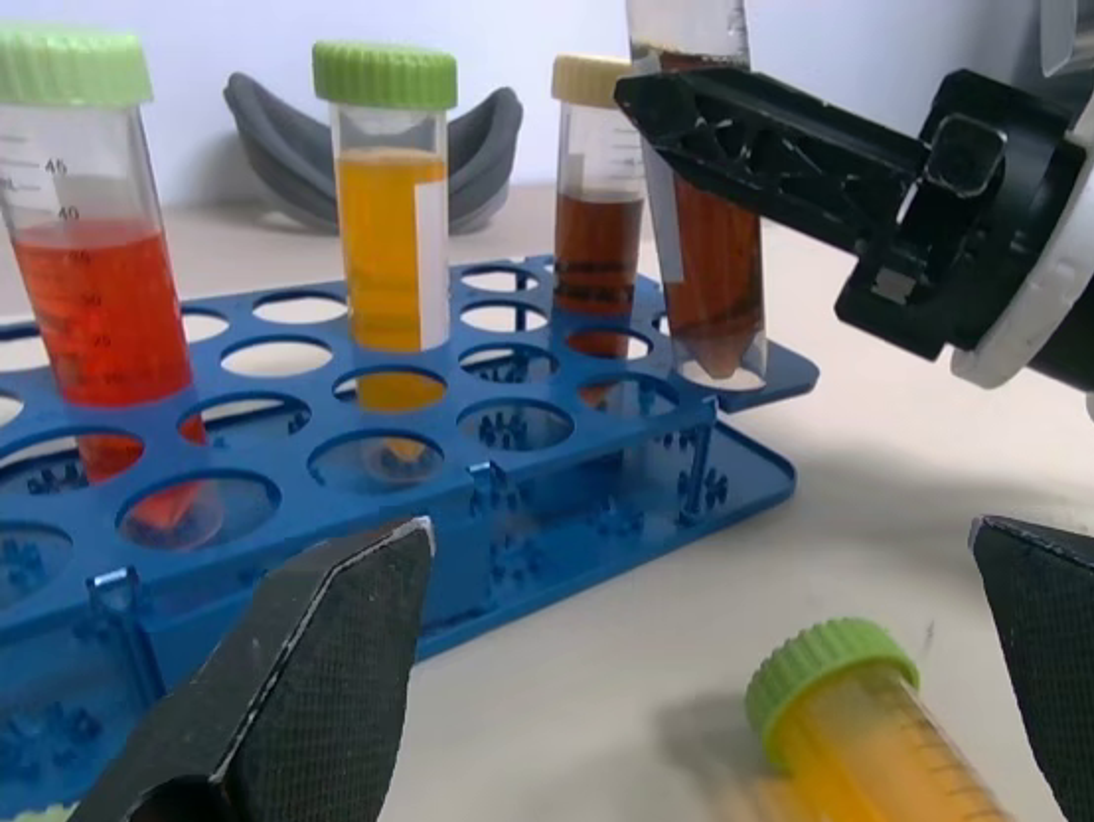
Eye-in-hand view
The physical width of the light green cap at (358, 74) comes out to 1.5 centimeters.
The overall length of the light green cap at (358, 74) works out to 3.4 centimeters.
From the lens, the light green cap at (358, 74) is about 18.8 centimeters away.
